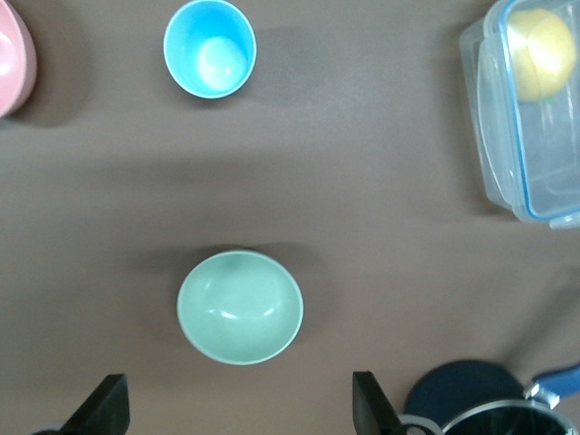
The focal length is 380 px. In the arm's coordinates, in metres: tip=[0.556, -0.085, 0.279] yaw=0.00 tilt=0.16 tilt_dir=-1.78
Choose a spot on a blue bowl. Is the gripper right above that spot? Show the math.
Blue bowl: at (208, 38)
Spot straight below the gripper: (262, 222)
Error right in the image ≈ -0.050 m
Error up in the image ≈ 0.191 m
Image right, in the arm's axes = (cos(yaw), sin(yaw)) = (cos(0.00), sin(0.00)) = (1.000, 0.000)
Image up, in the arm's axes = (-sin(yaw), cos(yaw)) = (0.000, 1.000)
Move = error right × image right + error up × image up = -0.050 × (1.000, 0.000) + 0.191 × (0.000, 1.000) = (-0.050, 0.191) m
Target = tip + move = (0.556, -0.085) + (-0.050, 0.191) = (0.506, 0.106) m
Distance to move = √((-0.050)² + 0.191²) = 0.197 m
Lined up (within 0.02 m)? 0.197 ≥ 0.02, so no
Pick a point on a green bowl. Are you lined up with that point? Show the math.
Green bowl: at (239, 301)
Spot straight below the gripper: (262, 222)
Error right in the image ≈ -0.029 m
Error up in the image ≈ -0.094 m
Image right, in the arm's axes = (cos(yaw), sin(yaw)) = (cos(0.00), sin(0.00)) = (1.000, 0.000)
Image up, in the arm's axes = (-sin(yaw), cos(yaw)) = (0.000, 1.000)
Move = error right × image right + error up × image up = -0.029 × (1.000, 0.000) + (-0.094) × (0.000, 1.000) = (-0.029, -0.094) m
Target = tip + move = (0.556, -0.085) + (-0.029, -0.094) = (0.527, -0.179) m
Distance to move = √((-0.029)² + (-0.094)²) = 0.098 m
Lined up (within 0.02 m)? 0.098 ≥ 0.02, so no
